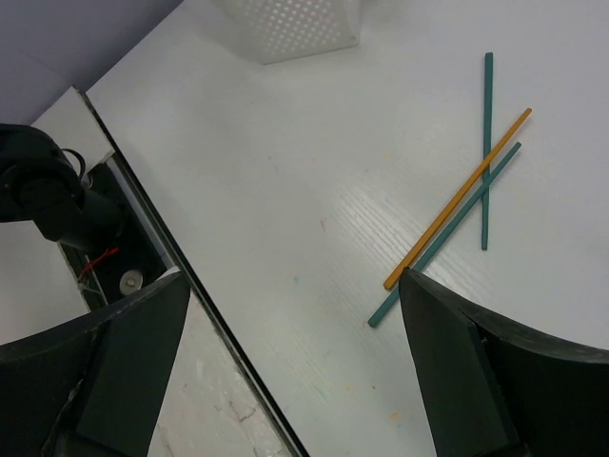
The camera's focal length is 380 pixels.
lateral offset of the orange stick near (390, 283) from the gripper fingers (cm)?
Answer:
right 7.2 cm
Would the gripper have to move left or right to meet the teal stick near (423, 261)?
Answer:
right
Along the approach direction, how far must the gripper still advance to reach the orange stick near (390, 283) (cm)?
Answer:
7.9 cm
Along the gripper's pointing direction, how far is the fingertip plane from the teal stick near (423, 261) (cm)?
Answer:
9.0 cm
